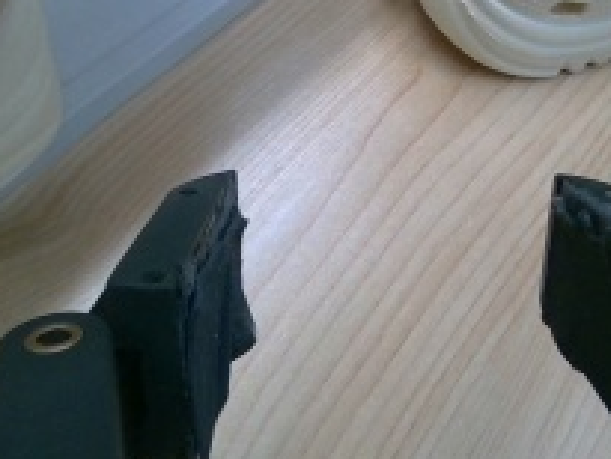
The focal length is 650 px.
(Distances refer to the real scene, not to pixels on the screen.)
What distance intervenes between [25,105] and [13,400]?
0.104 metres

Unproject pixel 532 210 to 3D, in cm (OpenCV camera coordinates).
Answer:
(8.2, -0.7, 23.0)

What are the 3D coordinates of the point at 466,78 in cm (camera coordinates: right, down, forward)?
(6.4, -6.0, 25.2)

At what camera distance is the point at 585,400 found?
7.87 inches

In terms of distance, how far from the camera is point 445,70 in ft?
0.826

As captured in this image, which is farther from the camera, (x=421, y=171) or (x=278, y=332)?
(x=421, y=171)

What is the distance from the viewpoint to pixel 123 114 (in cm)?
20.8

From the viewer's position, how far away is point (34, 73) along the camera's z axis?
150mm

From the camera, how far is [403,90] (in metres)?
0.241

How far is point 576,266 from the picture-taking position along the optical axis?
93 mm

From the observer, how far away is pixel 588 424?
19.7 centimetres

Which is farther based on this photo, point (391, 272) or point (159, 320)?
point (391, 272)

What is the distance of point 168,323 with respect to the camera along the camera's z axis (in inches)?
2.94

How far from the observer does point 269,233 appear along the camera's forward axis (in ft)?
0.658

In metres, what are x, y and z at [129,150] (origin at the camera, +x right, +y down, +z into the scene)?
(-0.054, -0.025, 0.203)

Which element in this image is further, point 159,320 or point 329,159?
point 329,159

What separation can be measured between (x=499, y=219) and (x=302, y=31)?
0.101 meters

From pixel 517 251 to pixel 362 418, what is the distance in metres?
0.082

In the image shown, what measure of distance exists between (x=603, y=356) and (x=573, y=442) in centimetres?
12.2

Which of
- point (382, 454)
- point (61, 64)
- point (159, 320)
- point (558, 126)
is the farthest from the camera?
point (558, 126)

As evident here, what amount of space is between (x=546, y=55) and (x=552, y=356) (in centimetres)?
11.8

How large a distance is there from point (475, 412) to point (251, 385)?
6.7 cm

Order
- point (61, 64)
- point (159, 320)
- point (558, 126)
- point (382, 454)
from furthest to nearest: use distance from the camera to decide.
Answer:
point (558, 126) → point (61, 64) → point (382, 454) → point (159, 320)
